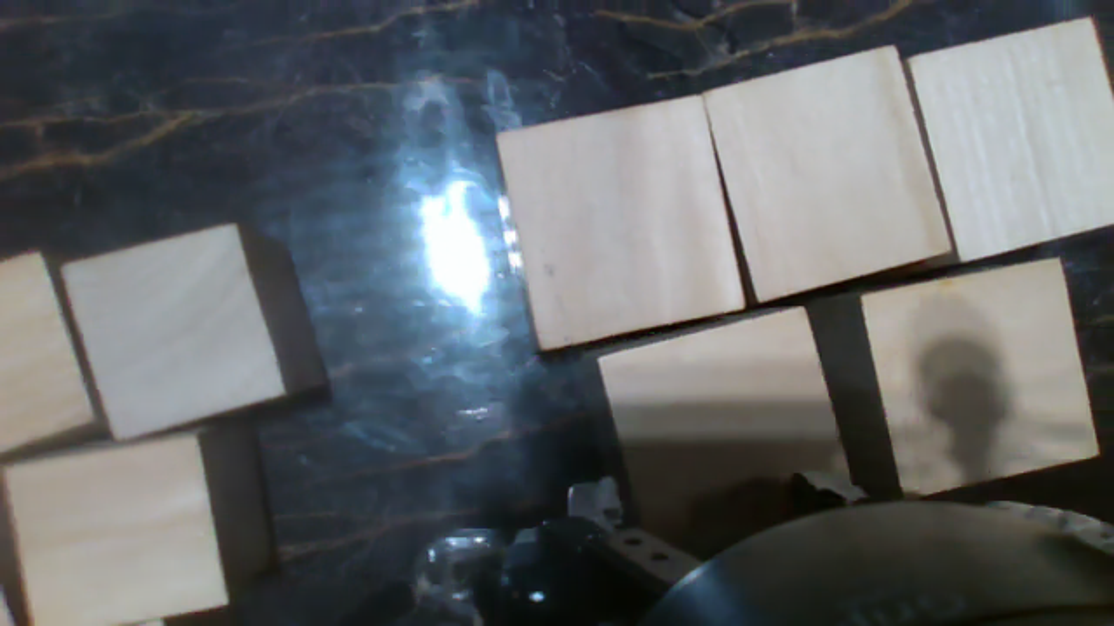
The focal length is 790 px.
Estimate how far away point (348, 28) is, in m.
0.280
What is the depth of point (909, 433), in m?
0.236
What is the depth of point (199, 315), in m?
0.224
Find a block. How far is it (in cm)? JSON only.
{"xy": [813, 124], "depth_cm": 23.4}
